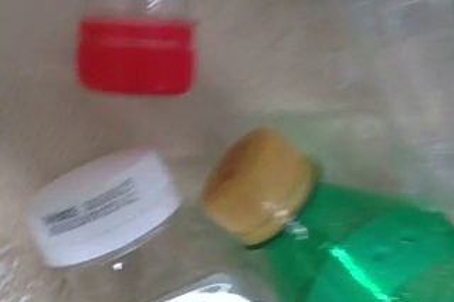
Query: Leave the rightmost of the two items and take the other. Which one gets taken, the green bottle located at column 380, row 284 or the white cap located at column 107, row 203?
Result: the white cap
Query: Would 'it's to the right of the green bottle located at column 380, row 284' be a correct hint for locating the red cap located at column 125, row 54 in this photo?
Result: no
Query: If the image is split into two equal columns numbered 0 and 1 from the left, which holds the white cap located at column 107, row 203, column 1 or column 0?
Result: column 0
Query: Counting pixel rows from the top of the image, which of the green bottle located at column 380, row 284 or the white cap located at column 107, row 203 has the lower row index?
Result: the white cap
